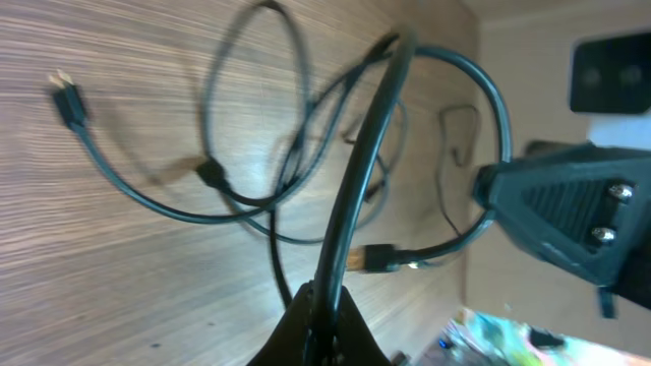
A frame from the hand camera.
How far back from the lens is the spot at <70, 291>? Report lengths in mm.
229 millimeters

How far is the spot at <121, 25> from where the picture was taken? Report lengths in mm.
239 millimeters

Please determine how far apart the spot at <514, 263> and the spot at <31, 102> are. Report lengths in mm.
979 millimeters

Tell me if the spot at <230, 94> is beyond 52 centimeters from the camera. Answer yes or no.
no

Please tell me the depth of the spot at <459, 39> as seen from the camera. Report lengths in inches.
29.1 inches

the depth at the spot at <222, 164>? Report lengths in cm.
31.1 centimeters

